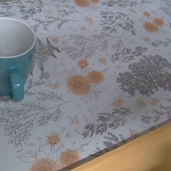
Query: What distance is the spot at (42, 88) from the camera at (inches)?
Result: 16.4 in
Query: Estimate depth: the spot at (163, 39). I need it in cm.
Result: 59.3 cm
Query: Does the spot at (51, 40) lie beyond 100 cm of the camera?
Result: no
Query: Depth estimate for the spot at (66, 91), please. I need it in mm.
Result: 425 mm
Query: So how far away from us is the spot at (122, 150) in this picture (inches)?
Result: 14.5 in
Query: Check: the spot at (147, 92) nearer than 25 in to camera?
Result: yes
